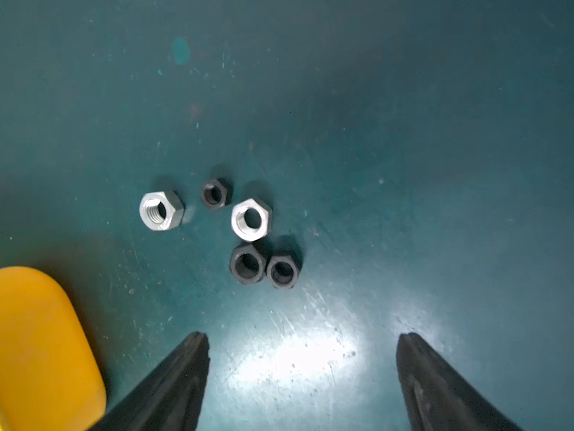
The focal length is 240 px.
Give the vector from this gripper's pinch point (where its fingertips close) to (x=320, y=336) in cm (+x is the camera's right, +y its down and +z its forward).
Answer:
(2.0, 2.9, 7.4)

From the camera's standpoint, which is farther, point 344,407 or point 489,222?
point 344,407

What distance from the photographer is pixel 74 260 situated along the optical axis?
0.651 ft

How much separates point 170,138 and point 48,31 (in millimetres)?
115

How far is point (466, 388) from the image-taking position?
66 mm

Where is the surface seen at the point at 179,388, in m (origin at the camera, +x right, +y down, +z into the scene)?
(-0.033, 0.050, 0.077)

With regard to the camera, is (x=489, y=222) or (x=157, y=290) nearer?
(x=489, y=222)

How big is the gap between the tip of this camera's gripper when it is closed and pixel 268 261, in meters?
0.073

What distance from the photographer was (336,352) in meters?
0.169

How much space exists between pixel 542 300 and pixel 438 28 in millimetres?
162

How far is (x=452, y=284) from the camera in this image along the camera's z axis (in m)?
0.149

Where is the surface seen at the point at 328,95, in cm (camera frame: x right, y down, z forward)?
(2.6, -6.9, 14.7)

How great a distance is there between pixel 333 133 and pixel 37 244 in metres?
0.248

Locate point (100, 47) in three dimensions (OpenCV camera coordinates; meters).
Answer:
(-0.129, -0.109, 0.170)

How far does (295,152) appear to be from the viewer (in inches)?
6.13

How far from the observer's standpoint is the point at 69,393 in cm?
17.8

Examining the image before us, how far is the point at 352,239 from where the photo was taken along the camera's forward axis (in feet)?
0.514

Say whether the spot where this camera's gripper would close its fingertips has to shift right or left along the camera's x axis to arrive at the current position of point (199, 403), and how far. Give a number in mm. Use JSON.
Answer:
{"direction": "left", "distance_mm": 36}

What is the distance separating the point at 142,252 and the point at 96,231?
0.041 metres

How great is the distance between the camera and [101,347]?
0.206 meters

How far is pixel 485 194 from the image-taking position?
0.139 metres

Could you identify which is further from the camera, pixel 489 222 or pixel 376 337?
pixel 376 337

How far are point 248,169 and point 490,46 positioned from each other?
0.506ft

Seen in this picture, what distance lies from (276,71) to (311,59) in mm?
23

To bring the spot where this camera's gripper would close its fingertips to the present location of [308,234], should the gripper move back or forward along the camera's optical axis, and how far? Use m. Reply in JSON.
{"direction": "forward", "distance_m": 0.066}
